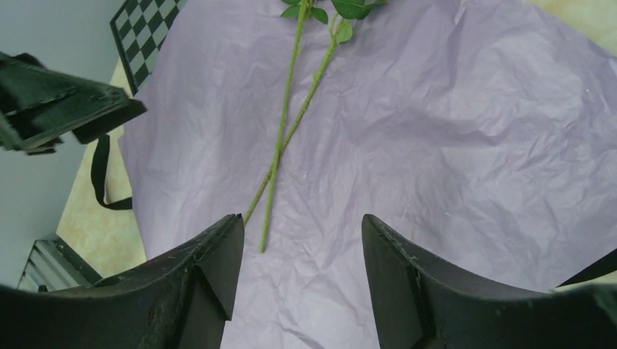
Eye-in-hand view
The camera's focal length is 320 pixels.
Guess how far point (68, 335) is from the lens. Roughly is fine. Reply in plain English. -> 4 cm or so.
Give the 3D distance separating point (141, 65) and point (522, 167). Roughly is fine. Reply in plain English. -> approx 60 cm
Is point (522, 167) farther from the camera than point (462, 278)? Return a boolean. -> True
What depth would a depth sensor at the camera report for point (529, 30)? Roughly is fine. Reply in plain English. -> The camera is 24 cm from point (529, 30).
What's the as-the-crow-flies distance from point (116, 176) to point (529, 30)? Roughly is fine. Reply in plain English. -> About 63 cm apart.
